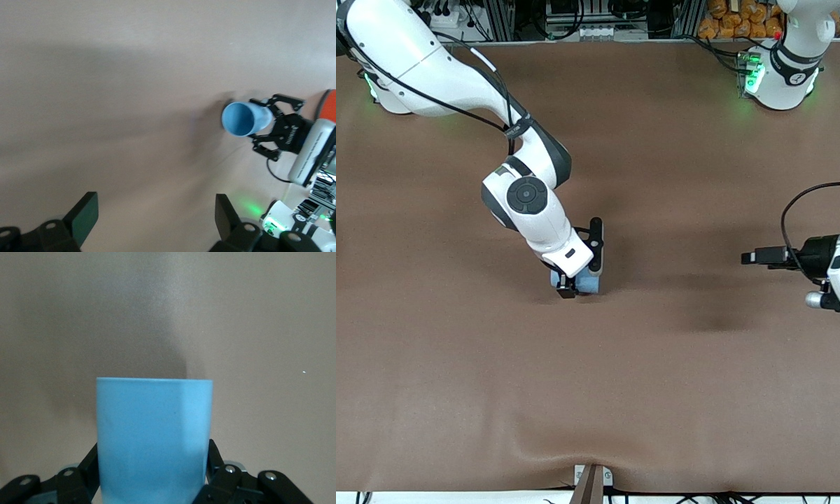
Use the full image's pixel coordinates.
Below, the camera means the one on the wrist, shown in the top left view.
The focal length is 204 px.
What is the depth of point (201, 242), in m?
0.61
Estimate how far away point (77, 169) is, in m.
0.30
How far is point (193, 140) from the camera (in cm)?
44.0
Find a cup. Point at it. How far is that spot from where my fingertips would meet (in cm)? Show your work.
Where the fingertips would meet: at (156, 205), depth: about 16.4 cm
Cup: at (245, 118), depth: about 49.1 cm
Ahead = object depth - fingertip depth = 49.1 - 16.4 = 32.7 cm
Right of the fingertips: about 19.2 cm
Down from the fingertips: about -8.5 cm
Distance = sqrt(ahead^2 + right^2 + down^2) = sqrt(32.7^2 + 19.2^2 + (-8.5)^2) = 38.9 cm
